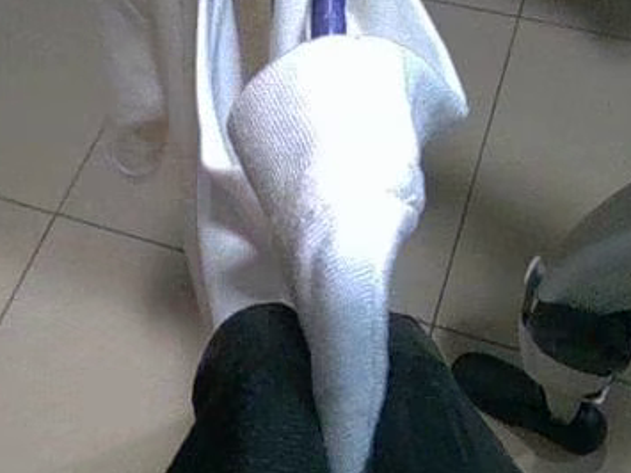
Query: I'd like to know which is nearer the camera: the spot at <279, 194> or the spot at <562, 324>.
Result: spot at <279, 194>
Query: What's the depth to the spot at <262, 150> (mm)? Number only.
Result: 78
Query: In this image, which is closer: the spot at <343, 344> or the spot at <532, 280>?
Result: spot at <343, 344>
Query: How far back from the lens is the spot at <365, 160> (mm)? Number only.
Result: 71
Query: The spot at <272, 443> — depth (mm)? Number only.
Result: 63
